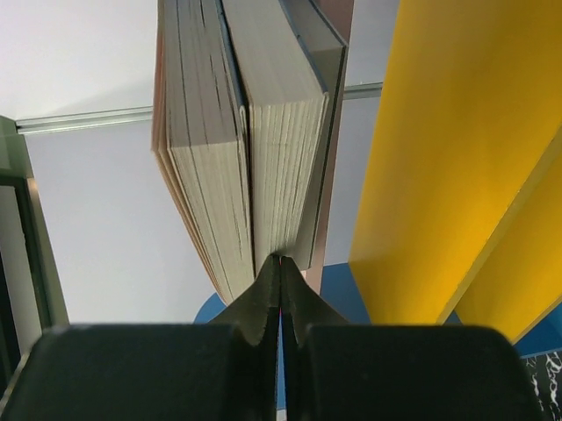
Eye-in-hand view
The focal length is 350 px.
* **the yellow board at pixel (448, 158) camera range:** 10.9 in
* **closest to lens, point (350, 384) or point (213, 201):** Point (350, 384)
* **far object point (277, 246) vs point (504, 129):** Point (504, 129)
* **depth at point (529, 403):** 1.2 in
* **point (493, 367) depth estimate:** 1.2 in
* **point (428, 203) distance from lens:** 12.4 in
